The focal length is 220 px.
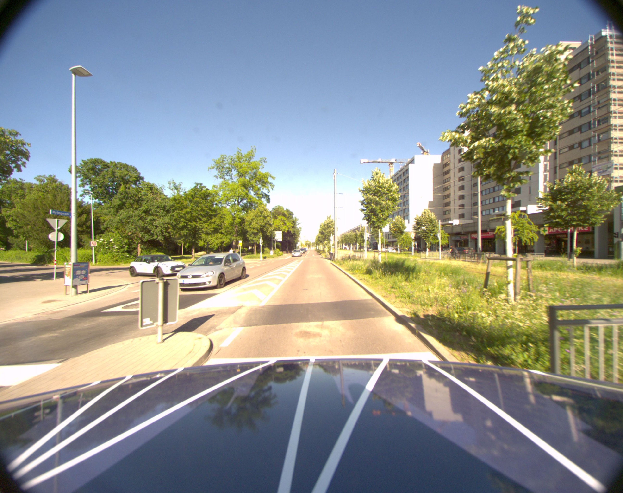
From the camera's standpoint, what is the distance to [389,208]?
13583mm

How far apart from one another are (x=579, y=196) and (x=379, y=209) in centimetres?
1222

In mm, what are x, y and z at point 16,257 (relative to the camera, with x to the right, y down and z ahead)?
(-49718, 1436, 36731)

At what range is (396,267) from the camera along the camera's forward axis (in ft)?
37.2

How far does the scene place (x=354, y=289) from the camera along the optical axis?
27.5 feet

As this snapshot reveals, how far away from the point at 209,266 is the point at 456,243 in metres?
70.5

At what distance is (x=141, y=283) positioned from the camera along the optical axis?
1237 centimetres

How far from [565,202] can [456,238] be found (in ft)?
147

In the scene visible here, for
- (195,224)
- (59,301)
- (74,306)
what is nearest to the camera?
(74,306)

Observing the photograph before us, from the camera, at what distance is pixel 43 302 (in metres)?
7.76

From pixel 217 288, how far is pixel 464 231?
181 ft

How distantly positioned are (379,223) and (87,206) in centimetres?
4736

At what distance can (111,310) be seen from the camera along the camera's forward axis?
262 inches

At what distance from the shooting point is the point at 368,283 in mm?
8892

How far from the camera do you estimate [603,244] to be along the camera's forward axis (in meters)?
27.1

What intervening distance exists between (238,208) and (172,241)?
1249cm

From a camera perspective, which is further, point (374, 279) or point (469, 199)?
point (469, 199)

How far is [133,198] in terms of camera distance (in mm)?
26803

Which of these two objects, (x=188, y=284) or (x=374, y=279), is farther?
(x=374, y=279)

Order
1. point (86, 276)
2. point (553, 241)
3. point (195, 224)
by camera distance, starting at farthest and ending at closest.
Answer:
point (553, 241) > point (195, 224) > point (86, 276)

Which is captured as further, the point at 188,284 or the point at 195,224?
the point at 195,224

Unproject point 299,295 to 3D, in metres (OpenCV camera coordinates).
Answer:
(-0.46, 1.63, 7.71)

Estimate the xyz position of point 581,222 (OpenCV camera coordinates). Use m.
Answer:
(16.95, -1.68, 13.79)
